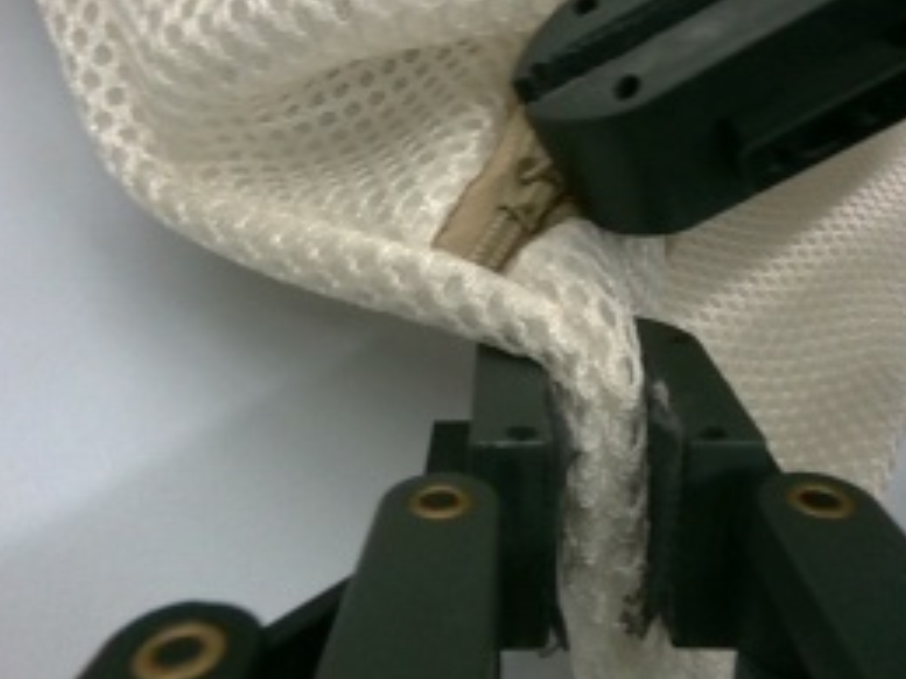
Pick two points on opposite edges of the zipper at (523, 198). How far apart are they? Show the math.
Real size ≈ 1.0 cm
Edge pixels: (480, 175), (557, 217)
Apparent size = √((557 − 480)² + (217 − 175)²) = 88 px
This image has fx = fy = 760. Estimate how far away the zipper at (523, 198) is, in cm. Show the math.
Distance = focal length × real size ÷ apparent size = 760 × 1.0 ÷ 88 = 8.6 cm
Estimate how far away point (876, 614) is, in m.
0.052
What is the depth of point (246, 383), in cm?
12.7
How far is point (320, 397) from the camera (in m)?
0.130
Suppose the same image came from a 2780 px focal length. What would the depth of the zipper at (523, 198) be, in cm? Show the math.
Distance = focal length × real size ÷ apparent size = 2780 × 1.0 ÷ 88 = 31.6 cm
